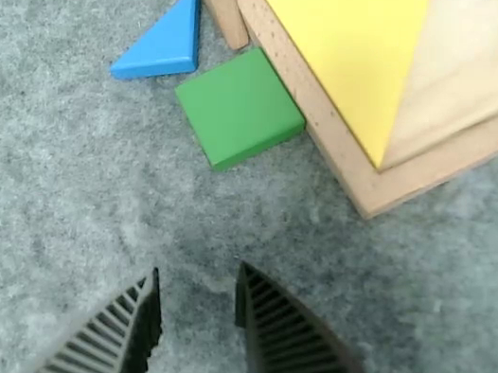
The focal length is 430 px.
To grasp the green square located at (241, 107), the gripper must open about 3 centimeters.
